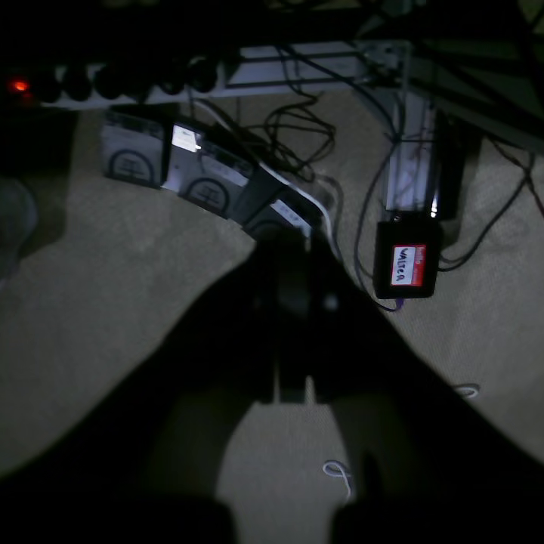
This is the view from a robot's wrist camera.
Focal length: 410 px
What depth would a depth sensor at the camera report for the labelled black box?
624 mm
Hey, how wide's the labelled black box?
95 mm
